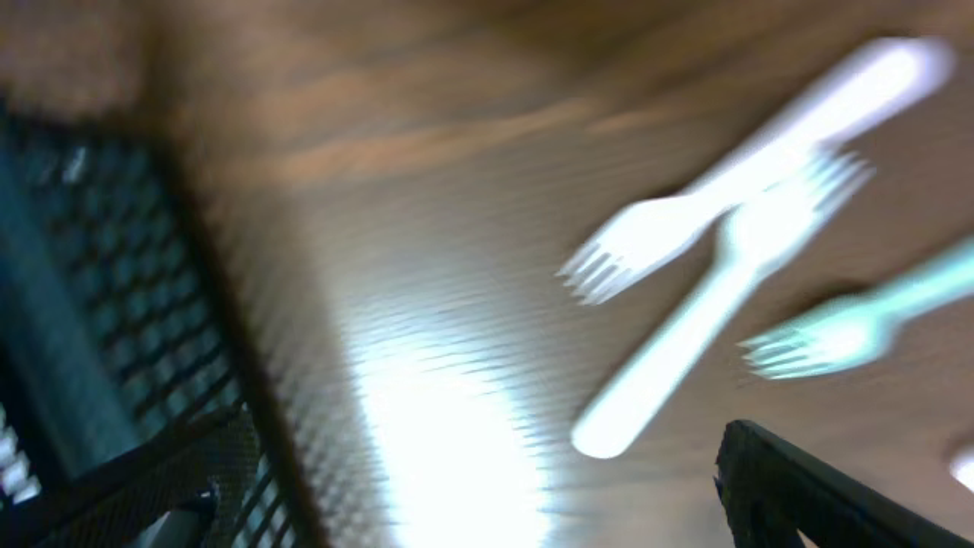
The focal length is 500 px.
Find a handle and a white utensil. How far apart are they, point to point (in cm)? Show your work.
Handle: pixel (620, 411), depth: about 23.0 cm
White utensil: pixel (772, 226), depth: about 21.0 cm
Difference across the image: about 10.4 cm
Depth difference = 23.0 - 21.0 = 2.0 cm
Straight-line distance = sqrt(difference across the image^2 + depth difference^2) = sqrt(10.4^2 + 2.0^2) = 10.6 cm
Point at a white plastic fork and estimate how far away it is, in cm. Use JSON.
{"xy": [840, 335], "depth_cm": 21.9}
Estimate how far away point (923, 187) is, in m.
0.20
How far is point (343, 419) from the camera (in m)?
0.23
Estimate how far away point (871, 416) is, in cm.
22.7
